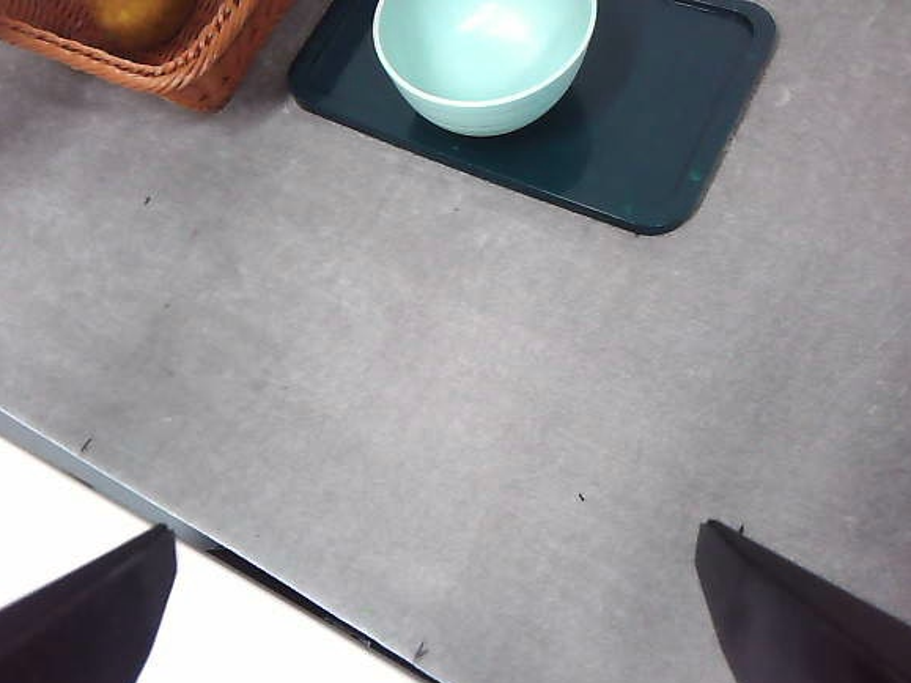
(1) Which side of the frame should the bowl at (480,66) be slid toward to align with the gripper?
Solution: left
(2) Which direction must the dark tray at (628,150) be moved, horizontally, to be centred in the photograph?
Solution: left
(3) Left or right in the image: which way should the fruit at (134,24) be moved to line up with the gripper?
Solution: right
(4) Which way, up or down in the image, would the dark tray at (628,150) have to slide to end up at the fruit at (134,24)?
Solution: up
